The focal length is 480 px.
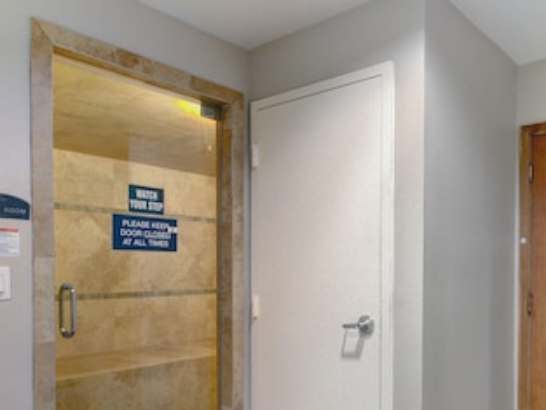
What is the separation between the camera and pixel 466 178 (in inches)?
94.0

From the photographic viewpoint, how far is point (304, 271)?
255cm

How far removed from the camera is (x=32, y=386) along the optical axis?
2110 millimetres

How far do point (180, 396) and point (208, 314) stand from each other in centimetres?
74

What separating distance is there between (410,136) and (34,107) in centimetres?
159

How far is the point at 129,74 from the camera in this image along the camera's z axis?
2521 millimetres

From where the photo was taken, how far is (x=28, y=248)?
2159 mm

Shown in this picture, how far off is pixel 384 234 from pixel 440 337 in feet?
1.83

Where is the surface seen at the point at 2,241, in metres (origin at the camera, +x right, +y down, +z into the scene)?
(-1.04, 0.16, 2.10)

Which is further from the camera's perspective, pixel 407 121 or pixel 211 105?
pixel 211 105

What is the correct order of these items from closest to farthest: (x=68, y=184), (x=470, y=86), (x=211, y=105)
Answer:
(x=470, y=86) → (x=211, y=105) → (x=68, y=184)

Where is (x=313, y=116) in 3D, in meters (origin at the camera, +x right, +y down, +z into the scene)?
(0.23, -0.46, 2.57)

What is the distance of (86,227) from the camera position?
154 inches

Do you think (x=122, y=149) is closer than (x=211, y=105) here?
No

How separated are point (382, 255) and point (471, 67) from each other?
115cm

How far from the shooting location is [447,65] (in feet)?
7.46

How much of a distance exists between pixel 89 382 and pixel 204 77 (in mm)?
2527

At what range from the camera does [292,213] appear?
2649 mm

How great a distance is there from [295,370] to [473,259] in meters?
1.14

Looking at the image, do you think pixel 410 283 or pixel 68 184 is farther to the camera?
pixel 68 184

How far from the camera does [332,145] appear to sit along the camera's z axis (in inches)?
97.1

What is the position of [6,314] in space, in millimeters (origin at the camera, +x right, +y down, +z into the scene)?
(-1030, 449, 2084)

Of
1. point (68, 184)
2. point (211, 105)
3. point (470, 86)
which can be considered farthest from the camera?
point (68, 184)
